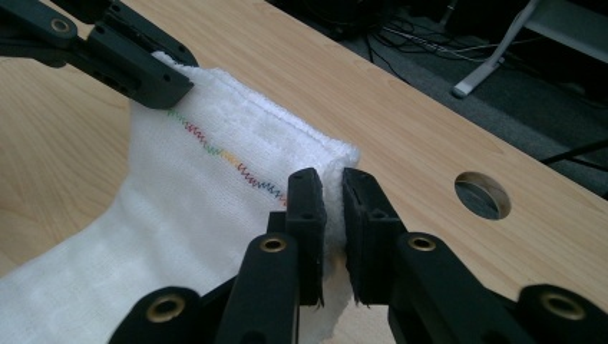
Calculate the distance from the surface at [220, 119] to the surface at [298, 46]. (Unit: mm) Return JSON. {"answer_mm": 274}
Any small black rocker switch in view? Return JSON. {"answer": false}
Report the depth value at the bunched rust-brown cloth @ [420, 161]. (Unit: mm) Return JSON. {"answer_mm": null}
